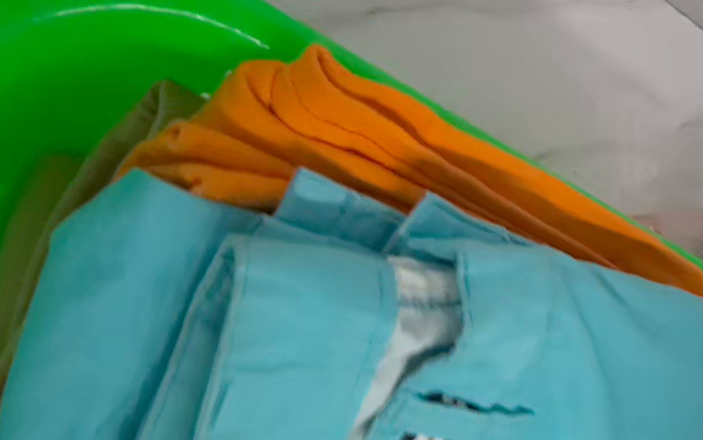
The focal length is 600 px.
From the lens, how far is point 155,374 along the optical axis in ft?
0.539

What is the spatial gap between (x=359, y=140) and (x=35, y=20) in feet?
0.267

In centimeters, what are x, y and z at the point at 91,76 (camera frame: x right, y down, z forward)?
(-7.1, -3.9, 19.6)

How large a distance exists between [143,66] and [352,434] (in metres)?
0.117

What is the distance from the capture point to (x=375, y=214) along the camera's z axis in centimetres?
18.5

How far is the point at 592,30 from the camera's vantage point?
1.201 feet

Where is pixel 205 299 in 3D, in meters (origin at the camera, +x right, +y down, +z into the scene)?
(-0.033, 0.018, 0.161)

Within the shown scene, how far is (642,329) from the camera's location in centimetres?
20.3

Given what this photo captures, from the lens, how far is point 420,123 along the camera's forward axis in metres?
0.195

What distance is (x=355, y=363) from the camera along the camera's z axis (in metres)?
0.166

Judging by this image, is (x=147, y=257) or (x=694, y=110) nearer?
(x=147, y=257)

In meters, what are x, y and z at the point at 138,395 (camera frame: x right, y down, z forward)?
(-0.049, 0.040, 0.164)

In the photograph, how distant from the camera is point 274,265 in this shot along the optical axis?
158 mm

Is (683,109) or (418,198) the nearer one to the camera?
(418,198)

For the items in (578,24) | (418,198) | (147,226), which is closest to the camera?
(147,226)

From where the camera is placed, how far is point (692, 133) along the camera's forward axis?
16.48 inches

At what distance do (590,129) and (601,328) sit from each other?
209mm

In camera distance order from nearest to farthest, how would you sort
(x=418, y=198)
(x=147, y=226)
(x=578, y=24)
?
(x=147, y=226)
(x=418, y=198)
(x=578, y=24)

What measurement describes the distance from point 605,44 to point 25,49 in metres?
0.327

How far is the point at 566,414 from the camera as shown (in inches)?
7.90

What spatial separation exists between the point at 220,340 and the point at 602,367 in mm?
129

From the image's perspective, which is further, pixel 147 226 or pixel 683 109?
pixel 683 109

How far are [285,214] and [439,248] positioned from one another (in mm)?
47
